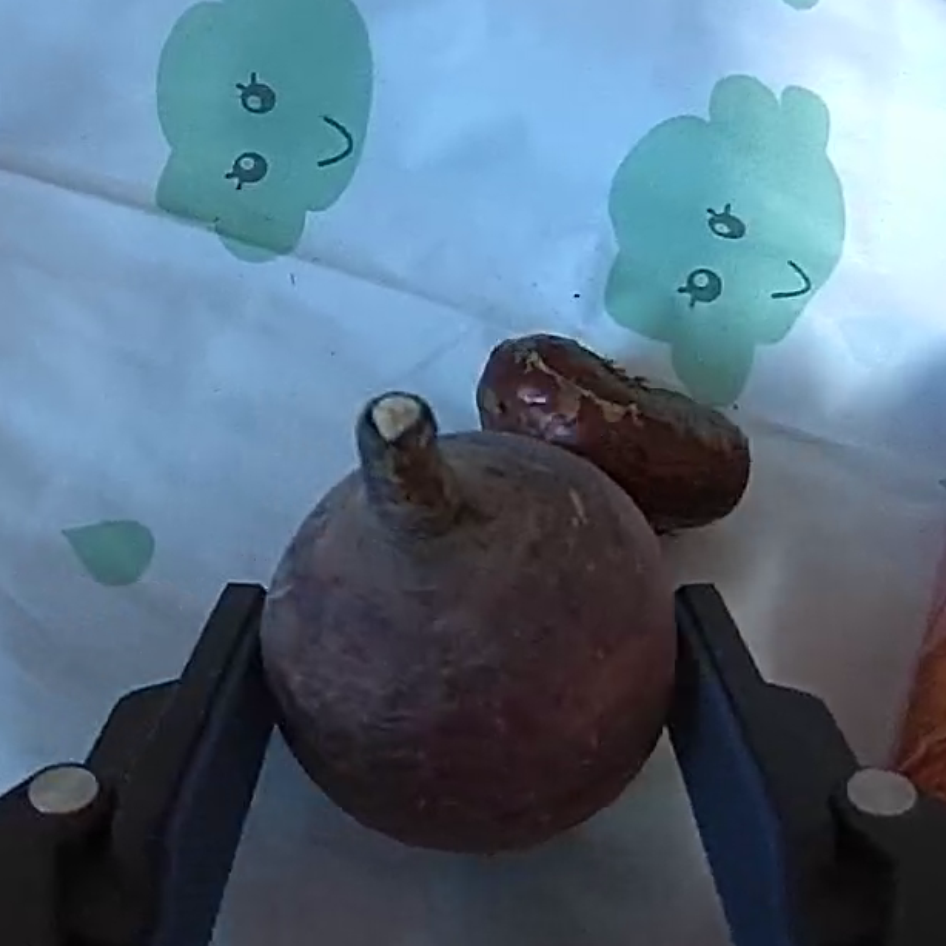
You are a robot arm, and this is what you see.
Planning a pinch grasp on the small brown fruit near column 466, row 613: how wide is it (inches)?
Just about 1.8 inches.
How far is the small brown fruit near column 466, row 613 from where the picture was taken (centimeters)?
9.1 centimeters.
